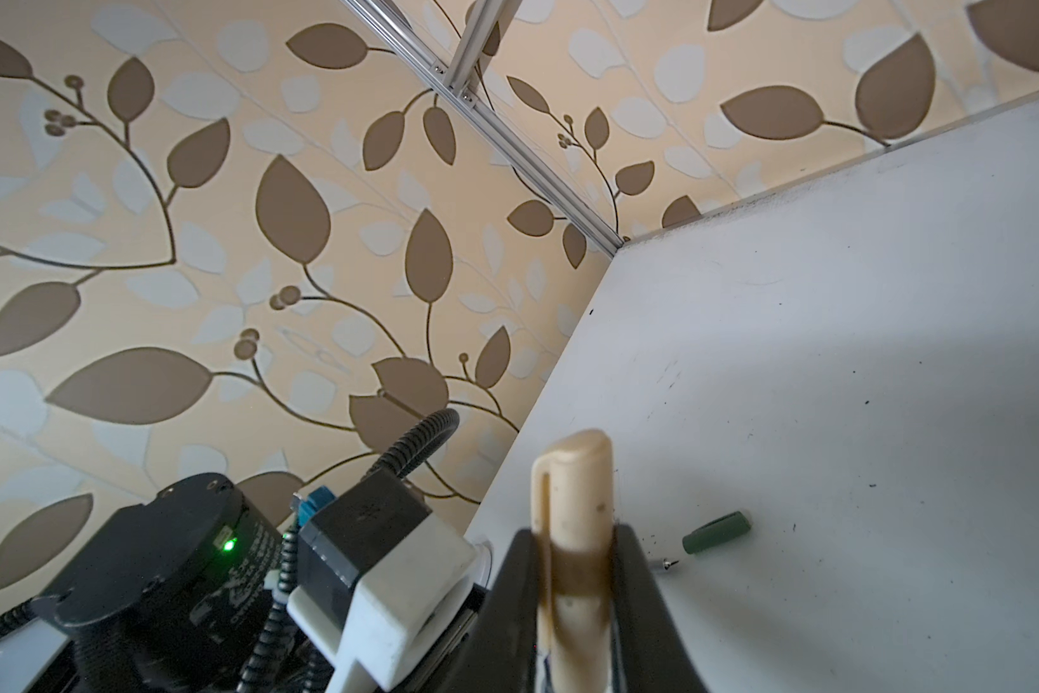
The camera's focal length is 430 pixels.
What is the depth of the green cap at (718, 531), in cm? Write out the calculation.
Actual size ≈ 5.7 cm
Endpoints: (683, 546), (748, 519)
Apparent size = √((748 - 683)² + (546 - 519)²) = 70 px
Distance = focal length · actual size / apparent size = 430 · 5.7 / 70 = 35.0 cm
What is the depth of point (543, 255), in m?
0.859
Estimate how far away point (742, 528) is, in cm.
32.3
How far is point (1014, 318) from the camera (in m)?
0.272
